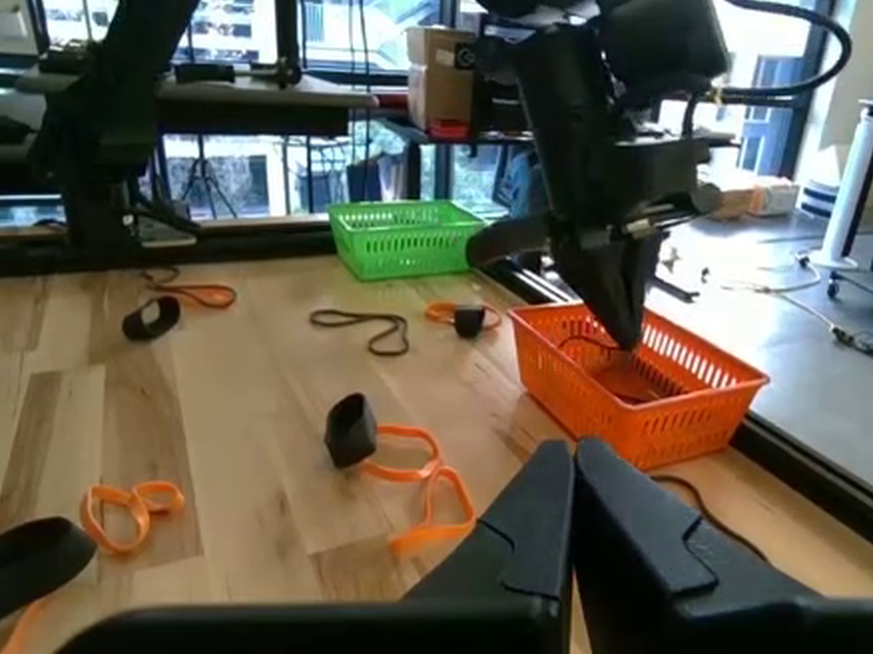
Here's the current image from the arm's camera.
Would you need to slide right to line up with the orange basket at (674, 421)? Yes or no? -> yes
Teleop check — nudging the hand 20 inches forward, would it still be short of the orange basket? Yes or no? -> no
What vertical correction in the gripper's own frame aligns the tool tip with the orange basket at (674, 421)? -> 4.4 inches down
